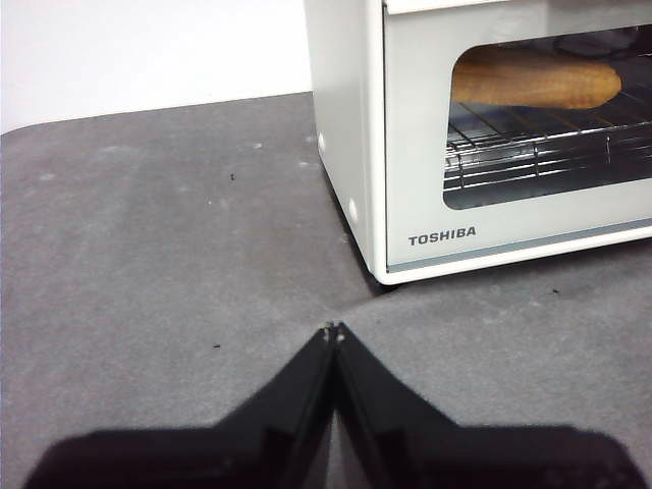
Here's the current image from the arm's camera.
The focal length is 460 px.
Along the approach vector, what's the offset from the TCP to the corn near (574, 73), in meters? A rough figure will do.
0.20
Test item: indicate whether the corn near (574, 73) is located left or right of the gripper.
right
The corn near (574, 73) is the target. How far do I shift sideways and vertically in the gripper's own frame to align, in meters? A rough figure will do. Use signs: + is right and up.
0.15, 0.07
